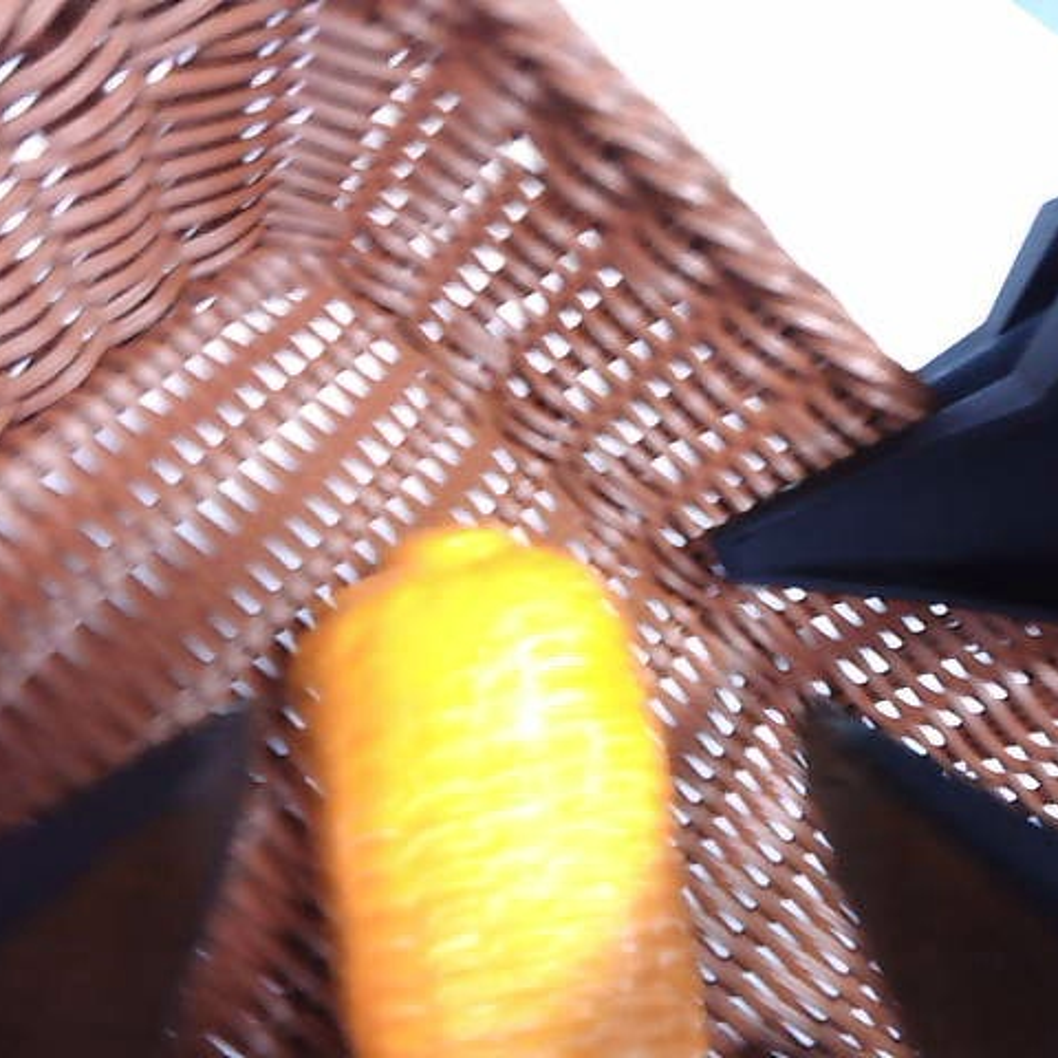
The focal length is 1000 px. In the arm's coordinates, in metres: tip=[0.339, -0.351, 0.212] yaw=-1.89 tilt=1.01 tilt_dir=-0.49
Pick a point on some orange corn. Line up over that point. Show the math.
Orange corn: pixel (494, 838)
Spot straight below the gripper: (472, 825)
Error right in the image ~ 0.004 m
Error up in the image ~ -0.002 m
Image right, in the arm's axes = (cos(yaw), sin(yaw)) = (cos(-1.89), sin(-1.89)) = (-0.314, -0.949)
Image up, in the arm's axes = (-sin(yaw), cos(yaw)) = (0.949, -0.314)
Move = error right * image right + error up * image up = 0.004 * (-0.314, -0.949) + (-0.002) * (0.949, -0.314) = (-0.003, -0.003) m
Goal = tip + move = (0.339, -0.351) + (-0.003, -0.003) = (0.336, -0.354) m
Distance to move = sqrt((-0.003)**2 + (-0.003)**2) = 0.004 m
Lined up before the move (within 0.02 m)? 0.004 < 0.02, so yes
